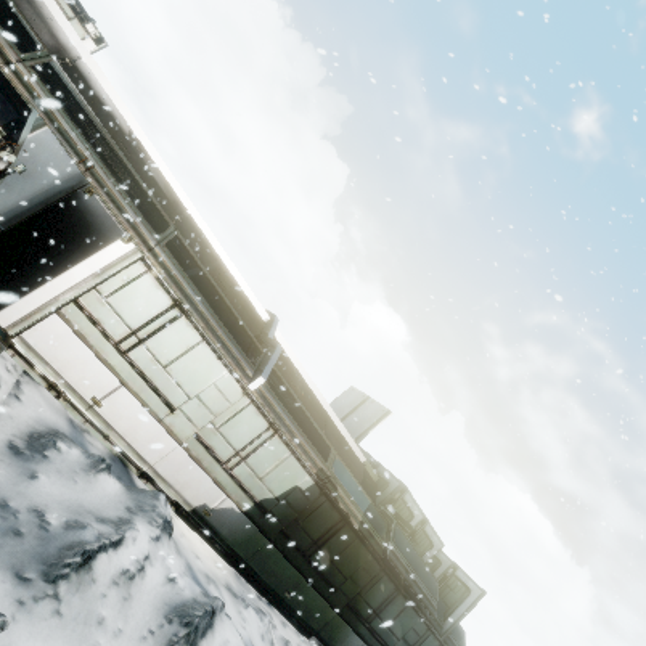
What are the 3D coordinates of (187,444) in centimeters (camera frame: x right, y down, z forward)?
(-290, 270, 1164)

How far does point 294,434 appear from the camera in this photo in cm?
1324

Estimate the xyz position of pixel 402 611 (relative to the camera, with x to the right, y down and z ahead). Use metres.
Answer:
(2.52, 9.09, 15.44)

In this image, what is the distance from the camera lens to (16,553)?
6.58 metres

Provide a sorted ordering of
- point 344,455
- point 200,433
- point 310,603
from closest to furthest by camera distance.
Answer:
point 200,433 < point 310,603 < point 344,455

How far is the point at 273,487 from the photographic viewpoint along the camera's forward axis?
41.8 feet

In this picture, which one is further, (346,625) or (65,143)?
(346,625)

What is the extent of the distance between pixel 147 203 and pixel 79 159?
17.4ft

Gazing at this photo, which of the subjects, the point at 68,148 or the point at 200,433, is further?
the point at 200,433

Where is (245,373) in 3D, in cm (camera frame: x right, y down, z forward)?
(-175, 122, 1232)

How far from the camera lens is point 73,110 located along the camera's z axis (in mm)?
14574

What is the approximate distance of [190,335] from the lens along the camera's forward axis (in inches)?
442

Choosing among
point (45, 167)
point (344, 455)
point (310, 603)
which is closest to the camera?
point (45, 167)

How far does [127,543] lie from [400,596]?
10418 mm

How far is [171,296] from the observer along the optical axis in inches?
430

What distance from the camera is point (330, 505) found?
44.3 ft

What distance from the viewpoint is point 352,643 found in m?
14.9

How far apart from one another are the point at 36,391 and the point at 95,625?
469cm

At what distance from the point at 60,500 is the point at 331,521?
7.60 m

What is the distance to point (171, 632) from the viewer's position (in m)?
7.69

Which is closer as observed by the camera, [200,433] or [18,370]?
[18,370]

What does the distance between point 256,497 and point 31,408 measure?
5361mm

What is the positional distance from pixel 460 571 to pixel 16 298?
16872 millimetres
